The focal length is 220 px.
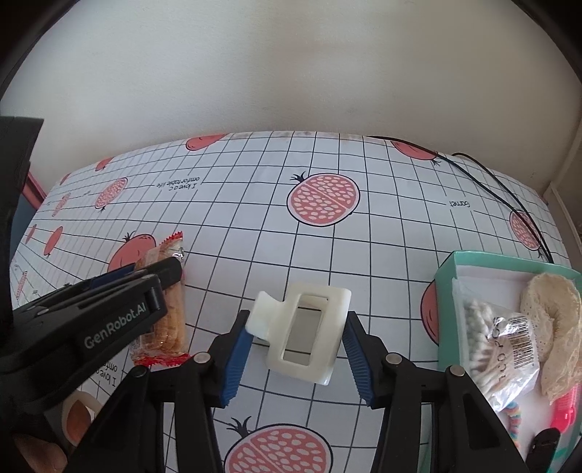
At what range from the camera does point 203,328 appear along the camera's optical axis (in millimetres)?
141

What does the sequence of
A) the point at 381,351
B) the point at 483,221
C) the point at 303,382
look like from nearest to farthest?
the point at 381,351 → the point at 303,382 → the point at 483,221

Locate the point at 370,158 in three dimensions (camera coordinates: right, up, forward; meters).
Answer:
(0.084, 0.111, 0.223)

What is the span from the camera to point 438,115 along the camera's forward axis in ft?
0.774

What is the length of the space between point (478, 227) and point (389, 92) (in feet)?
0.731

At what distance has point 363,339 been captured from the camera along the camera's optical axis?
84 millimetres

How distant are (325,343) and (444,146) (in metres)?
0.363

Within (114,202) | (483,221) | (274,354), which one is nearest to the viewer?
(274,354)

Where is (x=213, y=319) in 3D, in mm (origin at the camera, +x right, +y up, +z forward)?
(-57, -43, 144)

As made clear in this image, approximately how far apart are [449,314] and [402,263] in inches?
2.16

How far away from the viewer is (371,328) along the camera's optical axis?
0.134m

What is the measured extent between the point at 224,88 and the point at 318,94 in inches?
5.94

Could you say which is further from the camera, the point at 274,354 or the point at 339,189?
the point at 339,189

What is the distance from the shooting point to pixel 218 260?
16.9cm

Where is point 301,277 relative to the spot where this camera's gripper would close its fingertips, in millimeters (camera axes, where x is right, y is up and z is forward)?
(3, 22, 27)

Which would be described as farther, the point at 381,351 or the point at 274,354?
the point at 274,354

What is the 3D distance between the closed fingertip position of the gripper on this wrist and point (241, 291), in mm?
48

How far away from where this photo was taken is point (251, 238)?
178 mm

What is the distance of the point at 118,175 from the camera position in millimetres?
274

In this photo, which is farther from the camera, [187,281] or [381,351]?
[187,281]

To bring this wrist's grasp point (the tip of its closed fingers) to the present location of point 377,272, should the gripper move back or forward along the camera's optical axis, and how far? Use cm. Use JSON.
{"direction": "forward", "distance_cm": 2.4}

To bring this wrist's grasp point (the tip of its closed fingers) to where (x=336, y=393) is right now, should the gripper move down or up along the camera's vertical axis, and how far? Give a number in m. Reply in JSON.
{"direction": "down", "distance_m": 0.045}

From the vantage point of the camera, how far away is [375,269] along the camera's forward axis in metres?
0.155

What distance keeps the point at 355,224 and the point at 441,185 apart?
0.123 meters

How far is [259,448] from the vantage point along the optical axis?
0.320 ft

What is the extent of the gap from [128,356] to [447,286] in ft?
0.792

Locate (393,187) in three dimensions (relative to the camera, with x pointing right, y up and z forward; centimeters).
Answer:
(9.6, 6.8, 19.7)
